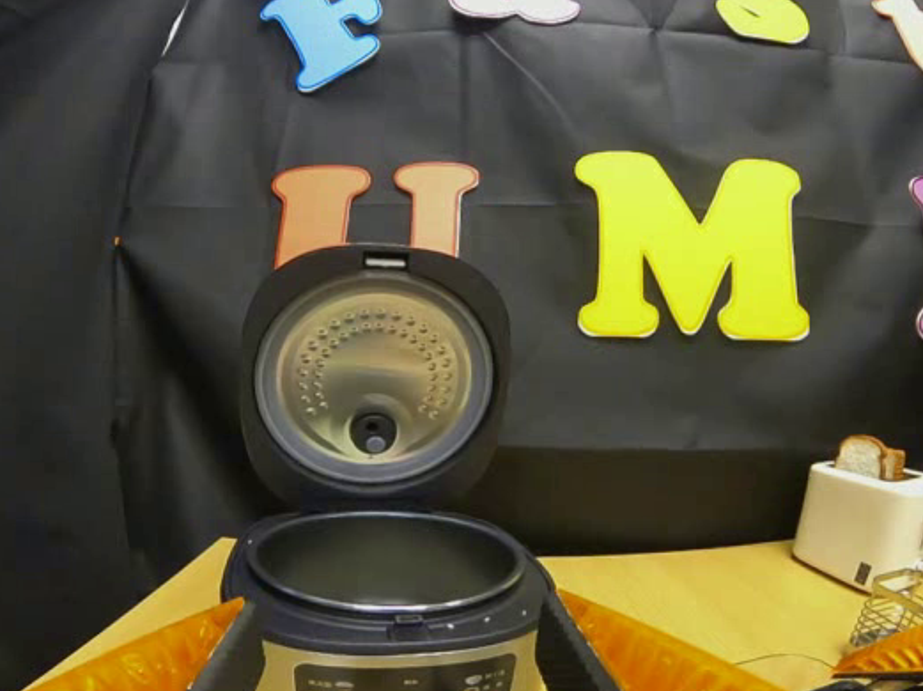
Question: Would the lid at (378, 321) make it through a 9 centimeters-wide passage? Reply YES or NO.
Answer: NO

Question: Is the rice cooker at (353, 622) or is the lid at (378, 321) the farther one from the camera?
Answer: Probably the lid.

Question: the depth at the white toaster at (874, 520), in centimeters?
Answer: The camera is 44.5 centimeters from the white toaster at (874, 520).

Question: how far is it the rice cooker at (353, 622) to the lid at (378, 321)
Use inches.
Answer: Straight line: 9.8 inches.

